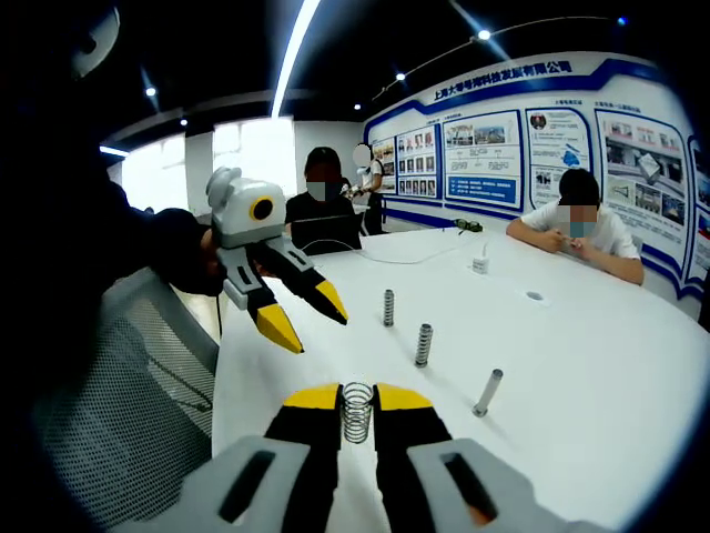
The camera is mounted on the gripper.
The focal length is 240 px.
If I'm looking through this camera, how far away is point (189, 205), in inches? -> 137.8 inches
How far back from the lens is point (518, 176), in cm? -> 172.4 centimeters
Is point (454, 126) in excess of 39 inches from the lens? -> yep
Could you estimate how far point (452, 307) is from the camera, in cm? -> 39.3 centimeters
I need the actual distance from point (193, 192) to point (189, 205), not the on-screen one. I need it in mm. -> 269 millimeters
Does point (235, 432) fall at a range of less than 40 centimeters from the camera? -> yep
